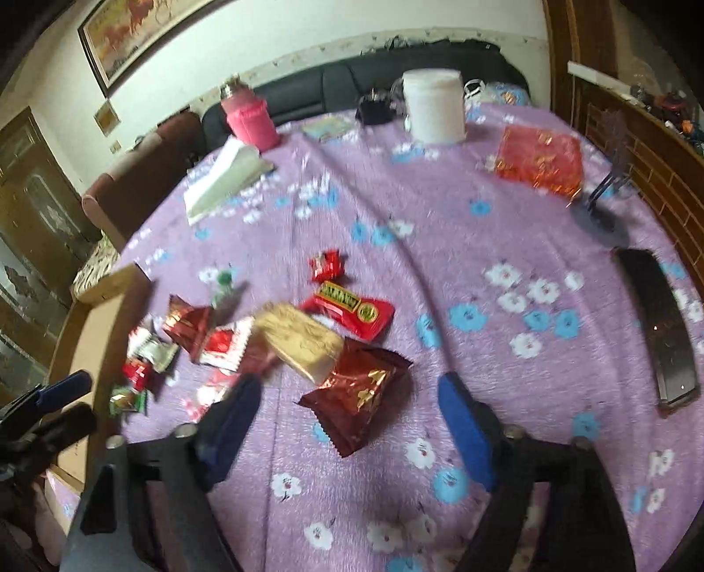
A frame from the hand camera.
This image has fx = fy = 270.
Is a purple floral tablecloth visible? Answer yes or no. yes
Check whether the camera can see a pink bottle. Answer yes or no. yes
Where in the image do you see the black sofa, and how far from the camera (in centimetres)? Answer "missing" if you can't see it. (x=396, y=75), 96.0cm
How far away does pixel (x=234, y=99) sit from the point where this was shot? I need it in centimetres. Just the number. 36.9
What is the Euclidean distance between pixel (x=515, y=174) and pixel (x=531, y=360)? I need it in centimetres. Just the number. 21.8
